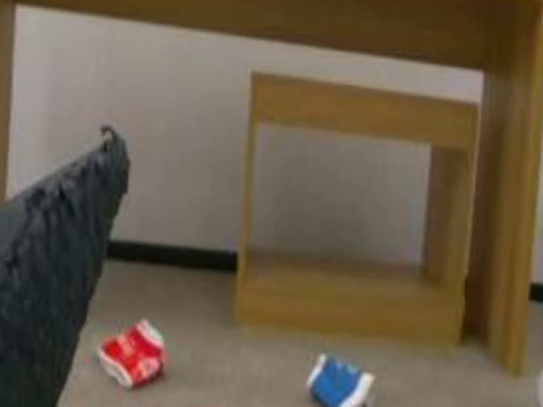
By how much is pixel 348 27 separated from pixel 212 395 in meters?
0.886

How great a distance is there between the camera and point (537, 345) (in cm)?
168.9

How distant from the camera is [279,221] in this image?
6.835 ft

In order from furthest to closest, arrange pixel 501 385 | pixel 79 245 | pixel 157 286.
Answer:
1. pixel 157 286
2. pixel 501 385
3. pixel 79 245

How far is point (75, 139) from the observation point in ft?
6.807

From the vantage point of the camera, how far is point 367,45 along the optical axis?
69.94 inches

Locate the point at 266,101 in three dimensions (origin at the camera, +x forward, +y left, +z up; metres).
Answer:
(1.586, 0.010, 0.192)

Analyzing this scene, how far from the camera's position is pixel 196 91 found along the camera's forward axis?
2083mm

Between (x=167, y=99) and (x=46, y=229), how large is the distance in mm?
2025

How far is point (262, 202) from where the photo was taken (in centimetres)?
207.9

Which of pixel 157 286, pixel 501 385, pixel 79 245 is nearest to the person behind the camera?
pixel 79 245

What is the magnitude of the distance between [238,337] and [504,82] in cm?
84.0

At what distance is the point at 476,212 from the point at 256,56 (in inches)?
31.37

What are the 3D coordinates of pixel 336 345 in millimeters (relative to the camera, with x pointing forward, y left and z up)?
(1569, -161, -259)

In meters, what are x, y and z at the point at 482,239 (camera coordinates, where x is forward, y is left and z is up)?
(1.713, -0.583, -0.074)

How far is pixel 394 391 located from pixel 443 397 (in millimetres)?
104

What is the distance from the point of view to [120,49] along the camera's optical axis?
207.0 centimetres

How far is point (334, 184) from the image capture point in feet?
6.812

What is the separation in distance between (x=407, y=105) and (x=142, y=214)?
929 millimetres

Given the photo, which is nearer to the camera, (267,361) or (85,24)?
(267,361)

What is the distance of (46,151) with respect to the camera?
207.7 centimetres

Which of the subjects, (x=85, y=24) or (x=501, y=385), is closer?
(x=501, y=385)
